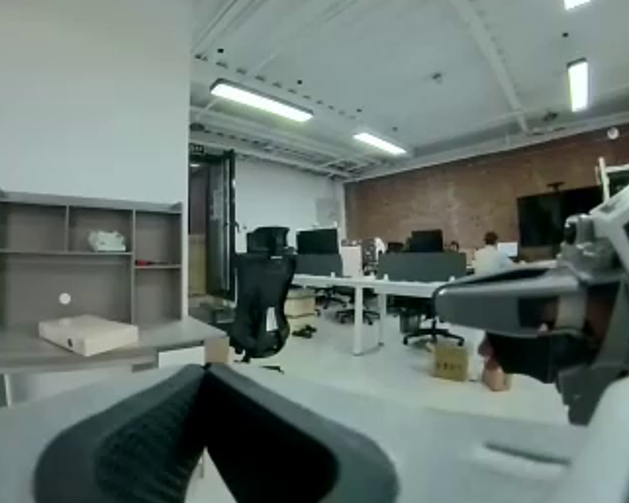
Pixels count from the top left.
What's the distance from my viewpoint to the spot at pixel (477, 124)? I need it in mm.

Around 4397 millimetres.

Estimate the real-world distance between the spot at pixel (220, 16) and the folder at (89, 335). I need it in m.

Around 2.356 metres.

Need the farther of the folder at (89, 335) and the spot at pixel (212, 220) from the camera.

The spot at pixel (212, 220).

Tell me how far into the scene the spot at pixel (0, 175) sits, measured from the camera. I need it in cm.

Around 76.3 centimetres.

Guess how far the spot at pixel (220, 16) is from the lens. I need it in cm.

Around 179.4 centimetres.

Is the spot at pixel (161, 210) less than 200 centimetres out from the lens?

Yes.

